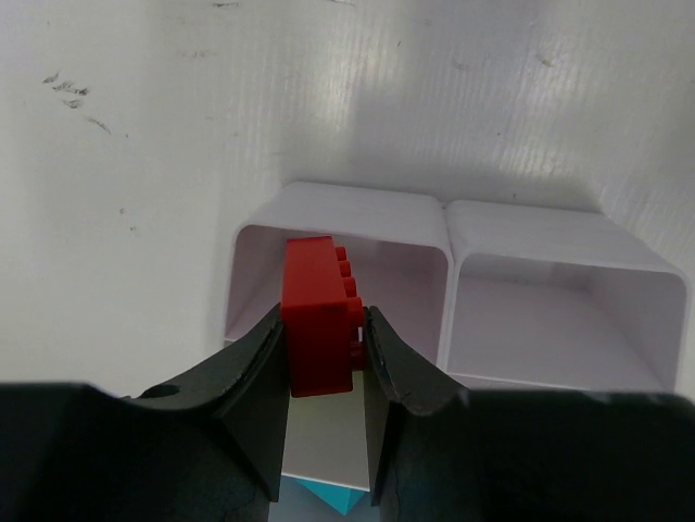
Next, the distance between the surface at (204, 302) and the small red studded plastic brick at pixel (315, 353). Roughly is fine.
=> About 186 mm.
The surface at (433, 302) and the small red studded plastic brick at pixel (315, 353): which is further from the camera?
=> The surface at (433, 302), it's more distant.
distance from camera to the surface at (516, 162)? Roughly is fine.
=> About 225 mm from the camera.
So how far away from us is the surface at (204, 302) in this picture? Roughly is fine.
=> Depth: 292 mm.
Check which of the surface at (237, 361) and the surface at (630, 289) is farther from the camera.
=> The surface at (630, 289), by depth.
